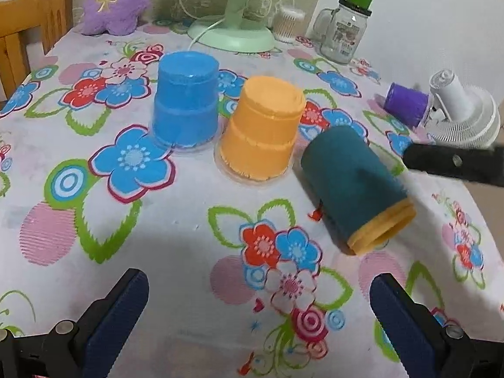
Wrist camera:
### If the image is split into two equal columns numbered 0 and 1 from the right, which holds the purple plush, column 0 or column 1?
Column 1

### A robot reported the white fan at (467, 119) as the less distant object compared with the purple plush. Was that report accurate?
No

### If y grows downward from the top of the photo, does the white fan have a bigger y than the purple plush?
Yes

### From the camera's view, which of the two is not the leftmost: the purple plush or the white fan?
The white fan

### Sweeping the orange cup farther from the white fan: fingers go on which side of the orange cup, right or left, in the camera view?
Right

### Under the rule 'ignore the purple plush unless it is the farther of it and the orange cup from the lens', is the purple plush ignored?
No

